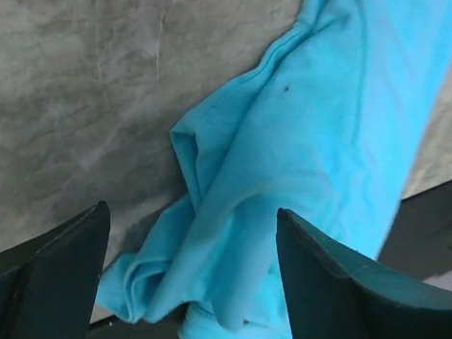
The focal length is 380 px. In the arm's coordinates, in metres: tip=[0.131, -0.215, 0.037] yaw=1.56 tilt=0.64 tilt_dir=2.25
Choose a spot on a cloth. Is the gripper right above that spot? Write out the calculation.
Cloth: at (315, 134)
Spot straight below the gripper: (159, 178)
Gap right in the image ≈ 0.067 m
Gap up in the image ≈ 0.019 m
Image right, in the arm's axes = (cos(yaw), sin(yaw)) = (cos(1.56), sin(1.56)) = (0.011, 1.000)
Image up, in the arm's axes = (-sin(yaw), cos(yaw)) = (-1.000, 0.011)
Move = gap right * image right + gap up * image up = 0.067 * (0.011, 1.000) + 0.019 * (-1.000, 0.011) = (-0.018, 0.067) m
Goal = tip + move = (0.131, -0.215) + (-0.018, 0.067) = (0.113, -0.148) m
Distance to move = sqrt((-0.018)^2 + 0.067^2) = 0.069 m
Lined up (within 0.02 m)? 0.069 >= 0.02, so no
